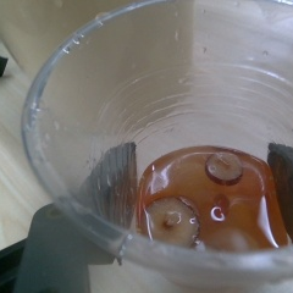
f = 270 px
The camera sees the spot at x=16, y=65 at a depth of 331mm.
A string stretched from the spot at x=16, y=65 to the spot at x=7, y=99 would measure 66mm.
The depth of the spot at x=15, y=184 is 213mm.
